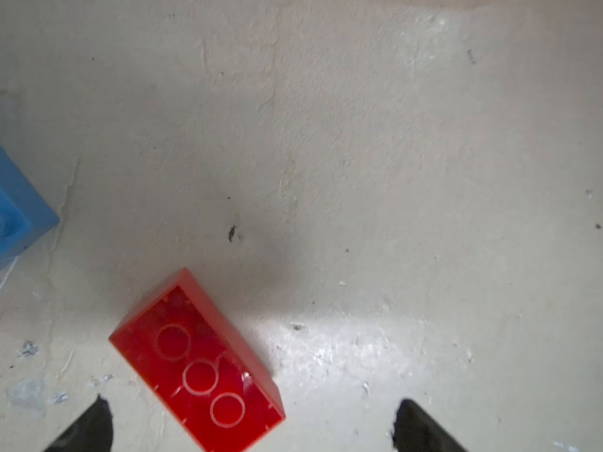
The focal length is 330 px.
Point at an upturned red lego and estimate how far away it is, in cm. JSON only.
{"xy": [198, 369], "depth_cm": 12.0}
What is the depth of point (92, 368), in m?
0.138
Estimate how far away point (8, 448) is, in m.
0.140
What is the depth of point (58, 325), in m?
0.135
